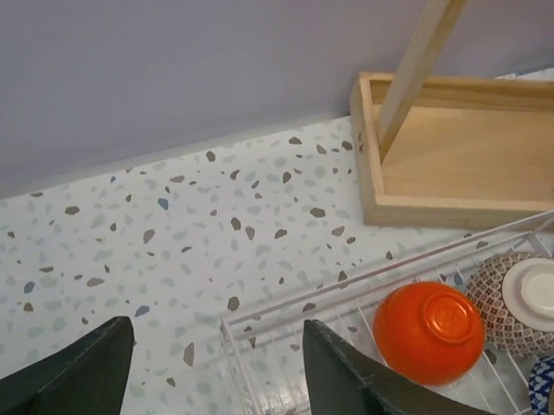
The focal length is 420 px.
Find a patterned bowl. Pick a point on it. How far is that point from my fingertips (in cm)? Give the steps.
Where the fingertips would meet: pixel (216, 326), depth ≈ 14.8 cm
Patterned bowl: pixel (526, 294), depth ≈ 41.1 cm
Forward = object depth - fingertip depth = 41.1 - 14.8 = 26.3 cm
Right of the fingertips ≈ 28.9 cm
Down from the fingertips ≈ 1.2 cm
Total distance = √(forward² + right² + down²) = √(26.3² + 28.9² + 1.2²) = 39.1 cm
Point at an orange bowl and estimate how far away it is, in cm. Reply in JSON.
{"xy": [426, 326], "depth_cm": 39.3}
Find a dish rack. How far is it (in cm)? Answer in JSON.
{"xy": [260, 340], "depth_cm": 49.5}
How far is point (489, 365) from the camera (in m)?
0.485
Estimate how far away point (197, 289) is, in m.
0.522
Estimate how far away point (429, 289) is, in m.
0.419
